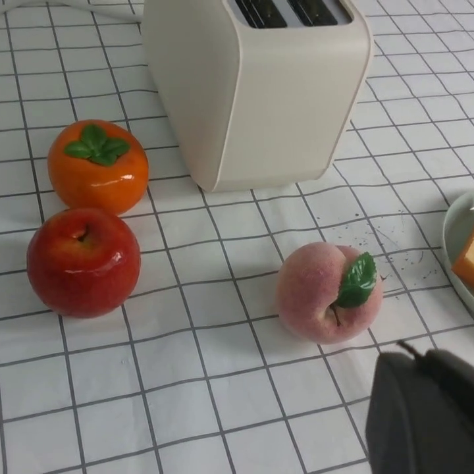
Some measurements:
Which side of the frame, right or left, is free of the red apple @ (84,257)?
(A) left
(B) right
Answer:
(B)
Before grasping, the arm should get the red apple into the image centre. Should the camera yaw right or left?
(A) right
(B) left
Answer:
(B)
